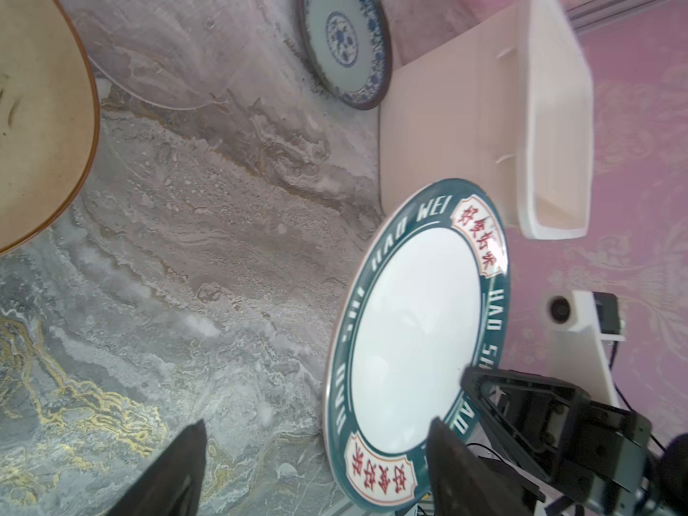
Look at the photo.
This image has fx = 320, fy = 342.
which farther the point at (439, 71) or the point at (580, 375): The point at (439, 71).
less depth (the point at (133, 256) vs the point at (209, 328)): The point at (133, 256).
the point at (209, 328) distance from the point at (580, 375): 12 in.
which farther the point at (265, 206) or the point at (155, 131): The point at (265, 206).
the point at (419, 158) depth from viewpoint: 15 in.
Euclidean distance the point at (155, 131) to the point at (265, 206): 4 in.
